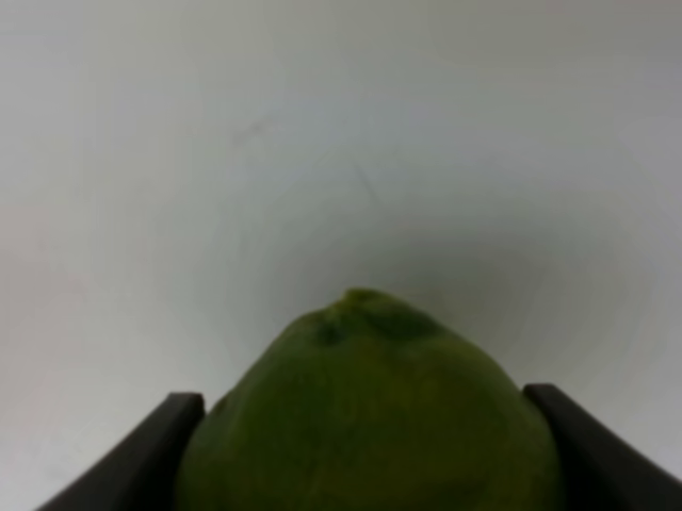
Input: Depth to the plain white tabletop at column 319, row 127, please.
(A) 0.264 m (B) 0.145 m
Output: B
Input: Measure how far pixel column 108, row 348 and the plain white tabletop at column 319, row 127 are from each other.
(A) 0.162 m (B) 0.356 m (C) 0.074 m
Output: C
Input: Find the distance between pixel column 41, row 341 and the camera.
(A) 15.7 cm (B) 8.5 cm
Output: A
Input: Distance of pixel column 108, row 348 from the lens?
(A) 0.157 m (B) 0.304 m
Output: A
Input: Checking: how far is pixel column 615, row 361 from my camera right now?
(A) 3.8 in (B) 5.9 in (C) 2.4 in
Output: B
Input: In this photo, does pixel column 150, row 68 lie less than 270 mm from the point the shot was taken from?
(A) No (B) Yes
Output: B
